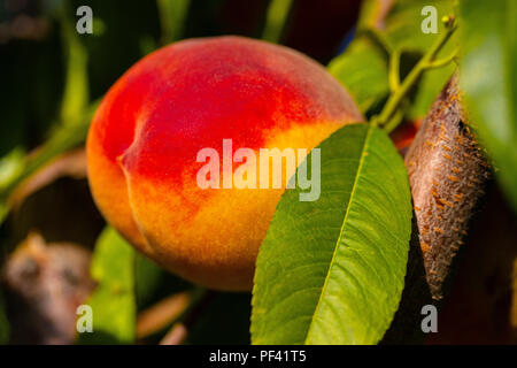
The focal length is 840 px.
The green leaf near (337, 248) is approximately 3 centimeters in width.
The width of the ripe peach near (191, 124) is 7 centimeters.
